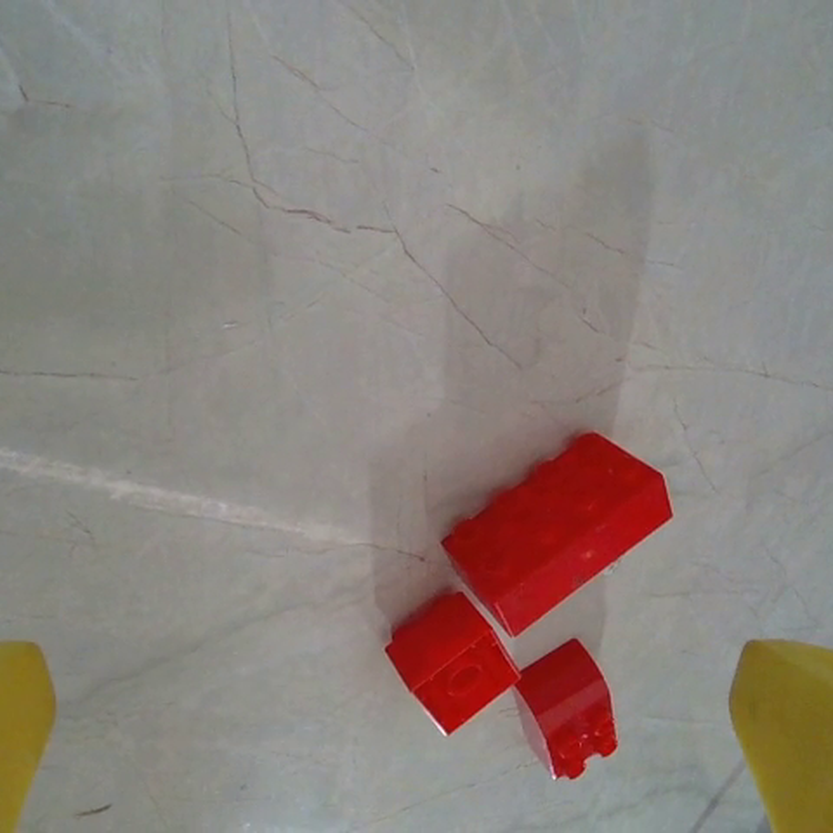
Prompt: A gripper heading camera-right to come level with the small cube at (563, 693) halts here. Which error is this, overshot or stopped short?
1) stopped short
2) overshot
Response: 1

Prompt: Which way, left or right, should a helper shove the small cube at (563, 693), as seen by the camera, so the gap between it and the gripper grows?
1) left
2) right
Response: 2

